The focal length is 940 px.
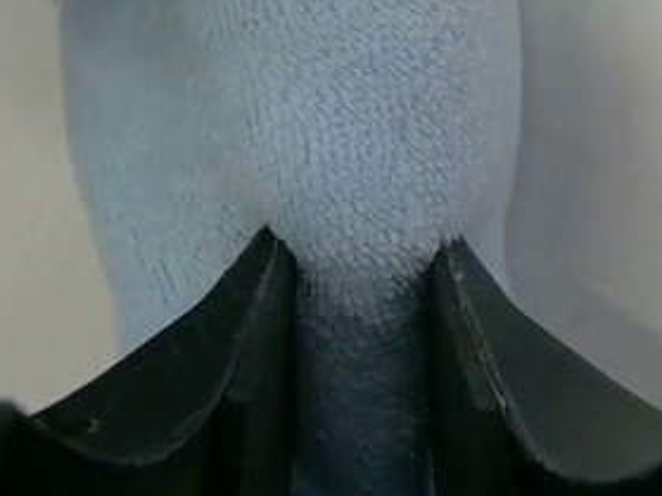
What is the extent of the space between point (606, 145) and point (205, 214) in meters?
0.072

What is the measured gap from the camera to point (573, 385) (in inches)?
3.37

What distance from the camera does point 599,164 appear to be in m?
0.166

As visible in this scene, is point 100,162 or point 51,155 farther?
point 51,155

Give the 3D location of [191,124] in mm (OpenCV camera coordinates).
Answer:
(-22, -19, 144)

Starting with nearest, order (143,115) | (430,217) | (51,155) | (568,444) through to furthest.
1. (568,444)
2. (430,217)
3. (143,115)
4. (51,155)

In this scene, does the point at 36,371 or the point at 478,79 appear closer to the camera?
the point at 478,79

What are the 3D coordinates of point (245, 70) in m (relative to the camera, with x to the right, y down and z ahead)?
(-0.012, -0.026, 0.133)

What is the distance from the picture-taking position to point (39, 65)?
0.695ft

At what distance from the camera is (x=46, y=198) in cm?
21.8

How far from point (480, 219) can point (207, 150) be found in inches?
1.67

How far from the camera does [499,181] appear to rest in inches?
5.57

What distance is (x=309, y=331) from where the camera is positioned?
135 mm

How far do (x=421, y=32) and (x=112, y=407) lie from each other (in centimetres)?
7.3

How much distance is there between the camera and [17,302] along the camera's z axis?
0.227 meters

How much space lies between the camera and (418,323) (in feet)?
0.447

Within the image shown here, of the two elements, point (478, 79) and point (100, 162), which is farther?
point (100, 162)

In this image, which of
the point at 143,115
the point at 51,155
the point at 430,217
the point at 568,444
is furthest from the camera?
the point at 51,155

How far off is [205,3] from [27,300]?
4.51 inches

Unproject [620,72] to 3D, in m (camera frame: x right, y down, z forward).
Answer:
(0.051, -0.031, 0.161)

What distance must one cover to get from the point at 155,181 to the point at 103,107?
1.8cm

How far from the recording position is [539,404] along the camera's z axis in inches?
3.21
